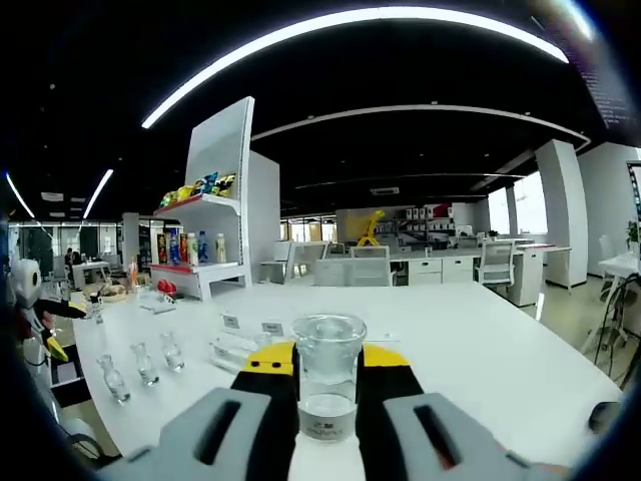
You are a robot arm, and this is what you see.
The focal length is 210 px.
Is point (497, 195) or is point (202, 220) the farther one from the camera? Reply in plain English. Point (497, 195) sits farther back.
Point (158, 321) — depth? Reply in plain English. 57.1 cm or so.
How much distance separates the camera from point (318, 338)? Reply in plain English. Estimated at 9.6 cm.
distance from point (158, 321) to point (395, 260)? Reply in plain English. roughly 234.9 cm
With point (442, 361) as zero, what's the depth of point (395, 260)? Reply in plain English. The gap is 206.5 cm.
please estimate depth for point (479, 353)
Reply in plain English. The depth is 34.4 cm.
